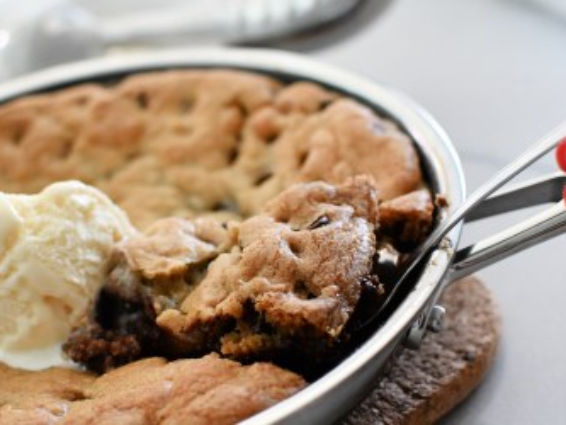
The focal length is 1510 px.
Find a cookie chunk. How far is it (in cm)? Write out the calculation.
Pixel: (238, 283)
Edge pixels: (68, 340), (374, 235)
Apparent size = sqrt((374 - 68)^2 + (340 - 235)^2) = 324 px
Real size ≈ 8.2 cm
Depth = focal length * real size / apparent size = 1510 * 8.2 / 324 = 38.2 cm
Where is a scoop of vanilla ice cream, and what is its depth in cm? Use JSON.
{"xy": [26, 264], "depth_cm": 40.6}
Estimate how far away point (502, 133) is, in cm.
54.0
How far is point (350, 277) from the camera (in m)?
0.369
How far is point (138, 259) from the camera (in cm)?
40.0
